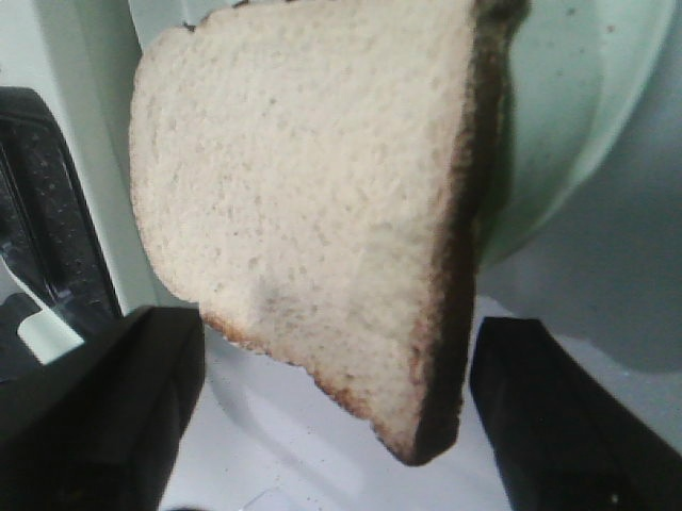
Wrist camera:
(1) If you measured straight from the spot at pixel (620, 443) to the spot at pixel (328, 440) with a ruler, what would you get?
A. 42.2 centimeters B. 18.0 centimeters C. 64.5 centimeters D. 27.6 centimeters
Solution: B
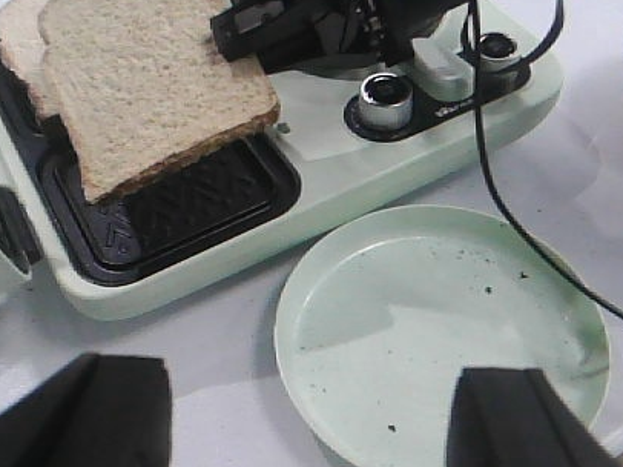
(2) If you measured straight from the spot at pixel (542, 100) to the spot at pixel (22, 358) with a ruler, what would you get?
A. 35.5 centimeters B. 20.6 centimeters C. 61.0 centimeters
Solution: A
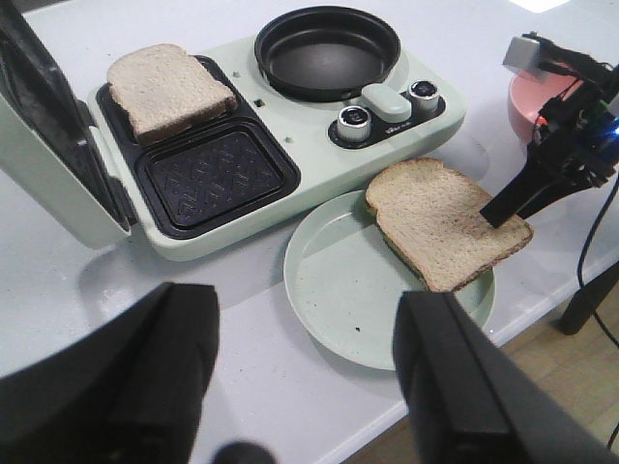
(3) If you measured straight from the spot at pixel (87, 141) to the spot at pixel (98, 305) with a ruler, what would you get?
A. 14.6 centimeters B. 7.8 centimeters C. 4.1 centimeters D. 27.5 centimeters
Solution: A
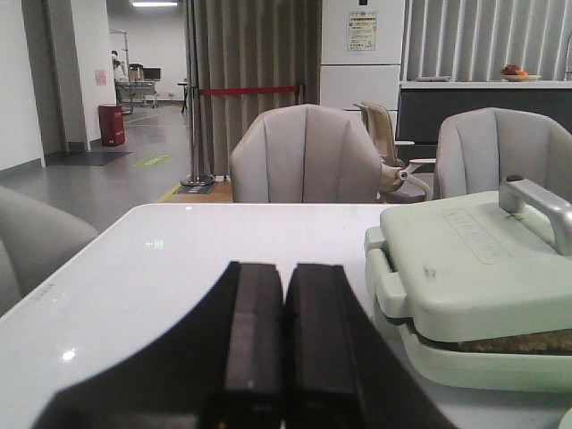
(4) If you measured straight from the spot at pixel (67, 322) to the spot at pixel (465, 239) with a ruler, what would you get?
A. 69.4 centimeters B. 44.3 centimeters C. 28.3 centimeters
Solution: B
